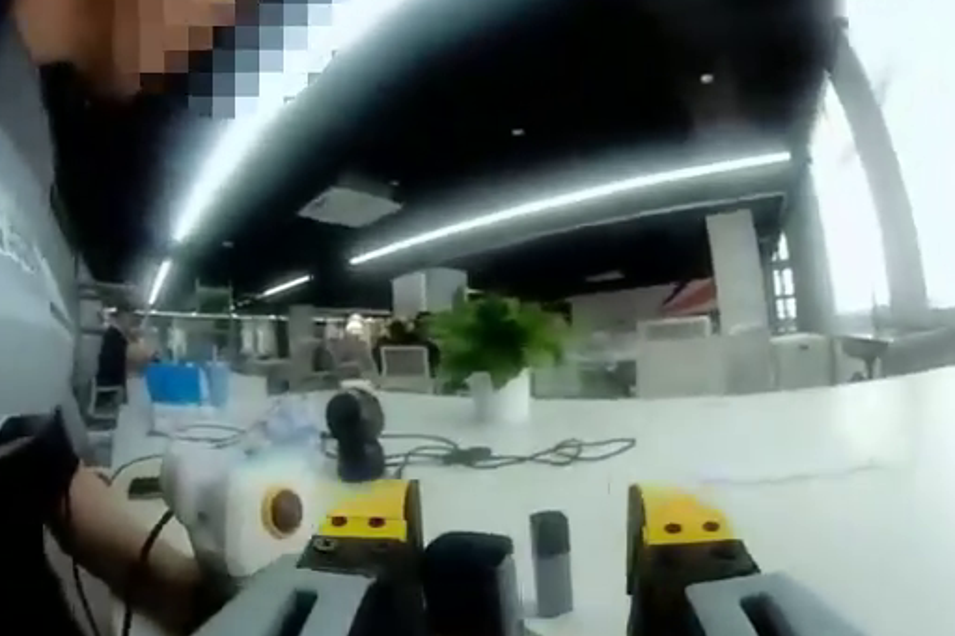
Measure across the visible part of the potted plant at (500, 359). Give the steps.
Actual span: about 27.3 cm
Edge pixels: (441, 359), (560, 359)
Span in the image = 560 - 441 = 119 px
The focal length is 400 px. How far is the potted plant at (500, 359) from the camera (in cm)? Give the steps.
Distance = focal length * actual span / span in the image = 400 * 27.3 / 119 = 91.8 cm
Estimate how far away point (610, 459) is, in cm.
58.2
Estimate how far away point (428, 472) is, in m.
0.56
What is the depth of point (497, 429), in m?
0.85
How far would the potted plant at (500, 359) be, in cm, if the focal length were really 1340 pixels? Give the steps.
Distance = focal length * actual span / span in the image = 1340 * 27.3 / 119 = 307.4 cm
